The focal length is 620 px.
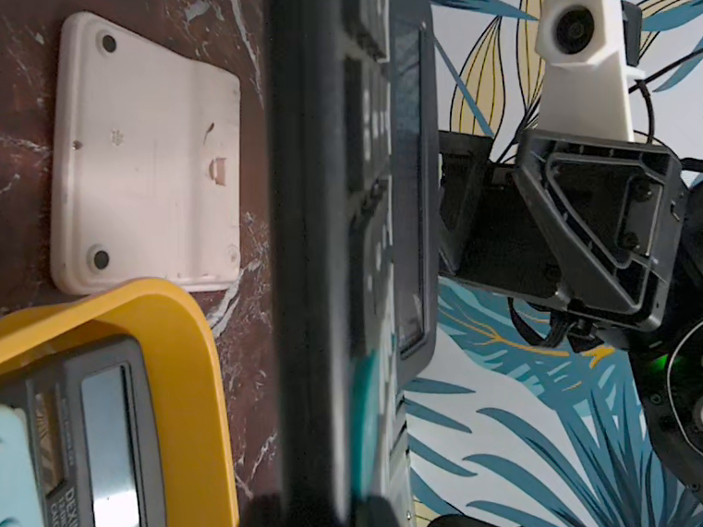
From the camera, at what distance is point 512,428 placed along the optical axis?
2.610 ft

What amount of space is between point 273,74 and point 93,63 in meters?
0.228

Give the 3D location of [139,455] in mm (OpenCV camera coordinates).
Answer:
(-86, 71, 259)

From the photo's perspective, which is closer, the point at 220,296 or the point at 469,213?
the point at 469,213

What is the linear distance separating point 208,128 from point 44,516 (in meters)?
0.182

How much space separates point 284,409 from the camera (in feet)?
0.267

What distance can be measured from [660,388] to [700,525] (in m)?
0.496

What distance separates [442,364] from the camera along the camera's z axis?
809 millimetres

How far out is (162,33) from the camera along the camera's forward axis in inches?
13.20

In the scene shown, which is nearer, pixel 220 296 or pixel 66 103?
pixel 66 103

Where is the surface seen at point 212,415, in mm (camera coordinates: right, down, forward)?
(-58, 57, 265)

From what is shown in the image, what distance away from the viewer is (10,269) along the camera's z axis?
0.788 ft

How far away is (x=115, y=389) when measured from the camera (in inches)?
9.79

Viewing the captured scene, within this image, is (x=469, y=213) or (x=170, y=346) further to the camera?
(x=469, y=213)

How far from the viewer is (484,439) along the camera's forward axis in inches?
31.84

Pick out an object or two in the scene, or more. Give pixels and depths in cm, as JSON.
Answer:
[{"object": "calculator", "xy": [308, 193], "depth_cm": 7.4}]

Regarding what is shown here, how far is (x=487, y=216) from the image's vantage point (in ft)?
0.963
